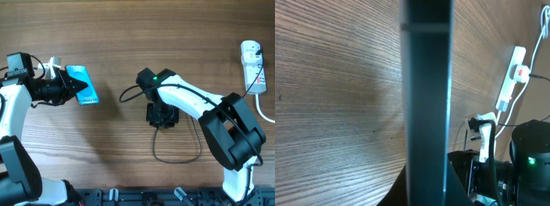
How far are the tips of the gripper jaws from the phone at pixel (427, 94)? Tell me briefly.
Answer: Measured at the fingertips, my distance to the phone at pixel (427, 94) is 5.5 centimeters.
